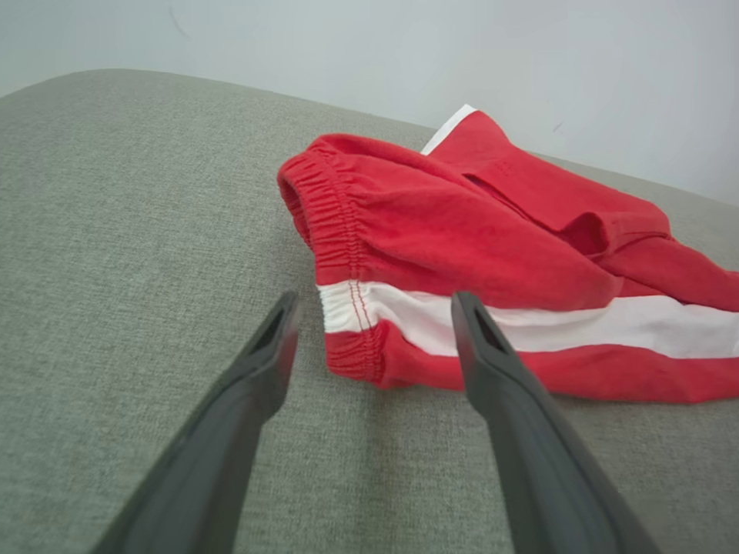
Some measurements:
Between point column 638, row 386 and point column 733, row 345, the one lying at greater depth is point column 733, row 345.
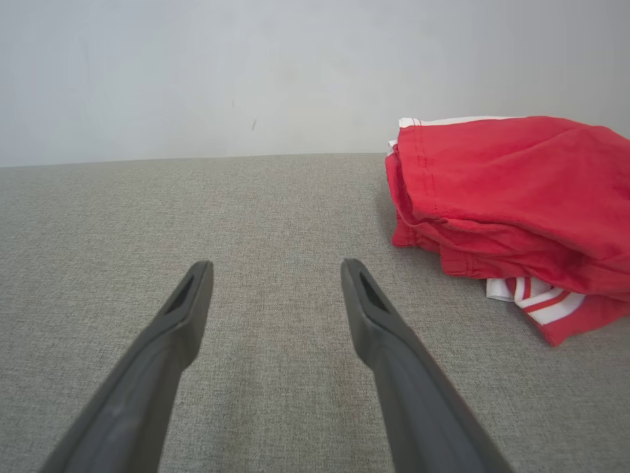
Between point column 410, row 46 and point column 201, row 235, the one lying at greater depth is point column 410, row 46.
